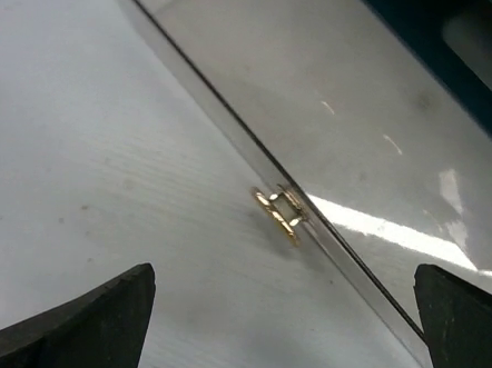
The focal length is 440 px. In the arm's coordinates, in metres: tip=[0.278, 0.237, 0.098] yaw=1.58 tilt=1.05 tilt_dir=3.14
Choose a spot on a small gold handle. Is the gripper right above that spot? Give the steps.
Small gold handle: pixel (285, 214)
Going straight down, the gripper lands at: (279, 286)
Offset right in the image ≈ 0.002 m
Offset up in the image ≈ 0.035 m
Image right, in the arm's axes = (cos(yaw), sin(yaw)) = (cos(1.58), sin(1.58)) = (-0.009, 1.000)
Image up, in the arm's axes = (-sin(yaw), cos(yaw)) = (-1.000, -0.009)
Move = offset right × image right + offset up × image up = 0.002 × (-0.009, 1.000) + 0.035 × (-1.000, -0.009) = (-0.035, 0.002) m
New position = tip + move = (0.278, 0.237) + (-0.035, 0.002) = (0.243, 0.239) m
Distance to move = √((-0.035)² + 0.002²) = 0.035 m
Lined up (within 0.02 m)? 0.035 ≥ 0.02, so no
